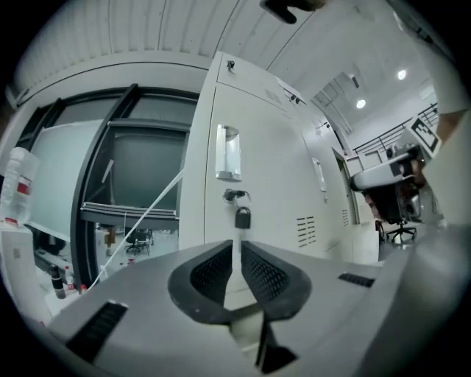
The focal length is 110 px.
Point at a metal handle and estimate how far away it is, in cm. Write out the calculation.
Location: (227, 153)
Edge pixels: (215, 153), (240, 153)
Span in the image = 240 - 215 = 25 px
Real span ≈ 4.2 cm
Distance = focal length × real span / span in the image = 110 × 4.2 / 25 = 18.5 cm
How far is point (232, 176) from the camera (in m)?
0.168
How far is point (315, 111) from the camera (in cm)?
56.3
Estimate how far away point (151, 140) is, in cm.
83.6
